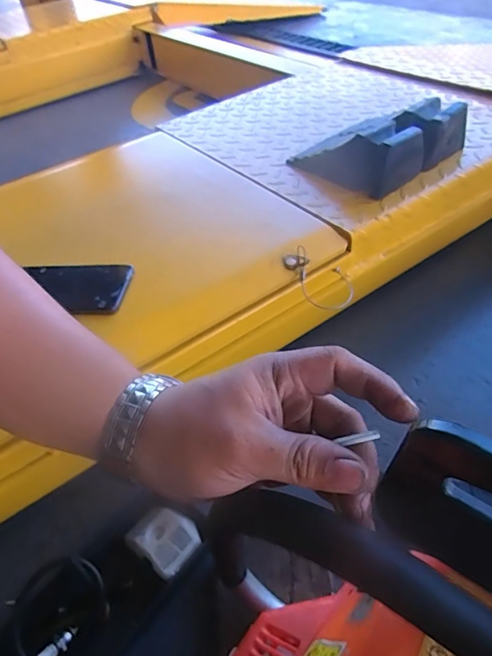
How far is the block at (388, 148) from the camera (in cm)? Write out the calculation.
Endpoints: (323, 179), (466, 104)
True size: about 22.3 cm
Apparent size = sqrt((466 - 323)^2 + (179 - 104)^2) = 161 px
Focal length: about 480 px
Distance = focal length * true size / apparent size = 480 * 22.3 / 161 = 66.5 cm
